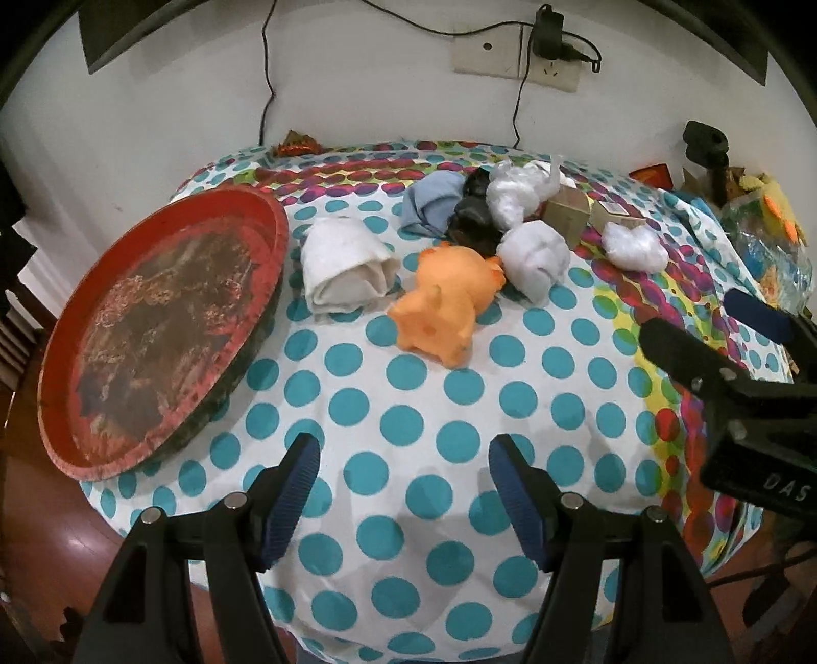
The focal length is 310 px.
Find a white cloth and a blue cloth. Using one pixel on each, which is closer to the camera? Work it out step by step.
White cloth: at (350, 268), depth ≈ 18.0 cm
Blue cloth: at (429, 201), depth ≈ 23.5 cm
Comparison: 18.0 < 23.5
Closer to the camera: white cloth
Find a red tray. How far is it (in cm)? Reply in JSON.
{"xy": [166, 324], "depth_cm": 22.1}
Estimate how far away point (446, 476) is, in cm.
15.7
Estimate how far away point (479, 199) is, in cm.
22.6
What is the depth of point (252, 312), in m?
0.17
